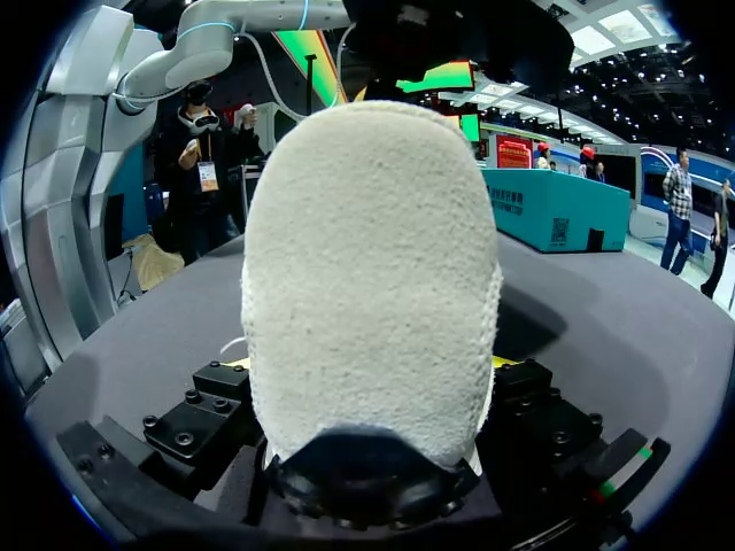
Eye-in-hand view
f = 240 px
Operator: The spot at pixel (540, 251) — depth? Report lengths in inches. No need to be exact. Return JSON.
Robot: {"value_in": 14}
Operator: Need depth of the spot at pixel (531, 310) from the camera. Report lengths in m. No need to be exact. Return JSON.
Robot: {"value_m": 0.19}
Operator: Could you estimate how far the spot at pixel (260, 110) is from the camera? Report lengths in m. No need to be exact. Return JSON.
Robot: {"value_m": 4.04}
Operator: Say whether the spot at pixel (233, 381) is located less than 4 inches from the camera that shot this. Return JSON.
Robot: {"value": true}
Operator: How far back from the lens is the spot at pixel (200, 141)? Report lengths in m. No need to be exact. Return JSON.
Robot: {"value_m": 0.89}
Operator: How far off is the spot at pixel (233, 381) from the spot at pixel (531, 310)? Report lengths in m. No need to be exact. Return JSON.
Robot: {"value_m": 0.23}
